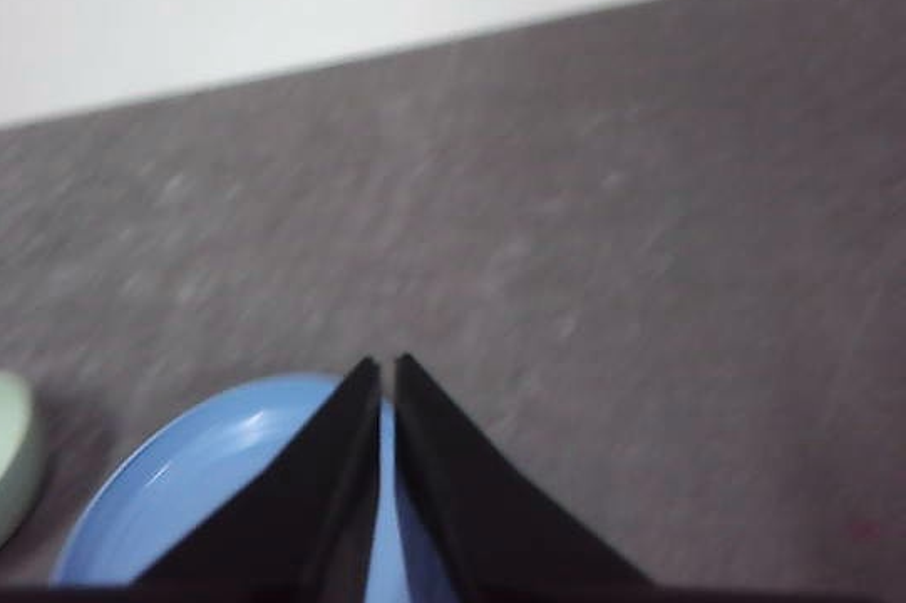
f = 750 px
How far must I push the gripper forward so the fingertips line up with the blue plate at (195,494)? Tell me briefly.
The axial distance from the jaws to the blue plate at (195,494) is 22.3 centimeters.
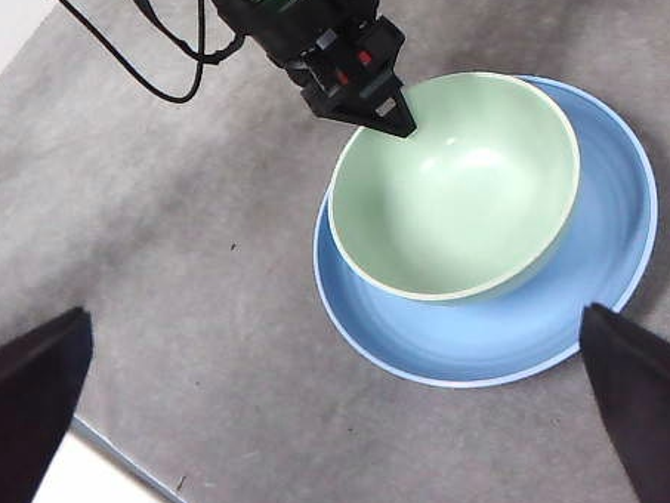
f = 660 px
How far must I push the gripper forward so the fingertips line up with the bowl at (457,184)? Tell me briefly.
The axial distance from the jaws to the bowl at (457,184) is 27.2 centimeters.
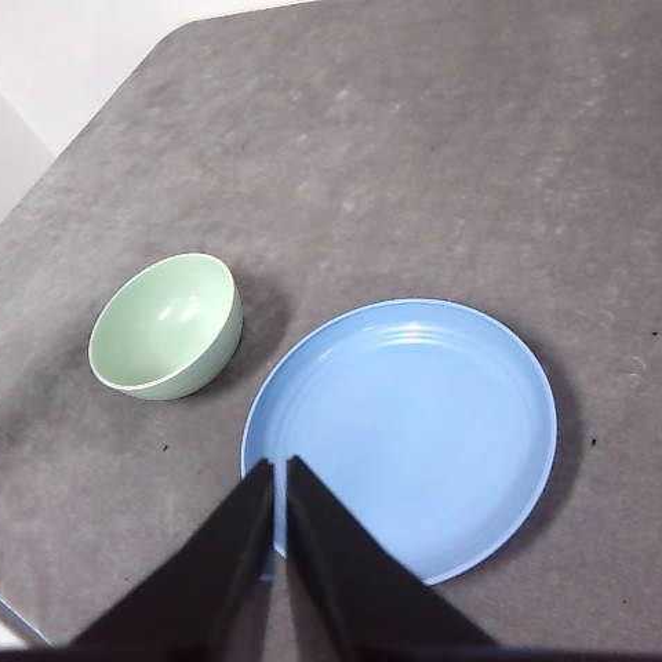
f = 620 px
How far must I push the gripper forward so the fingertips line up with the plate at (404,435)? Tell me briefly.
The axial distance from the jaws to the plate at (404,435) is 24.4 centimeters.
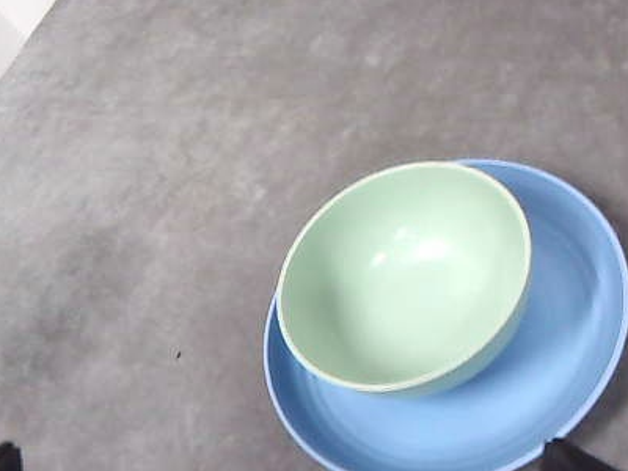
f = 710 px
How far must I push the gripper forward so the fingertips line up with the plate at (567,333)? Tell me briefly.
The axial distance from the jaws to the plate at (567,333) is 22.3 centimeters.
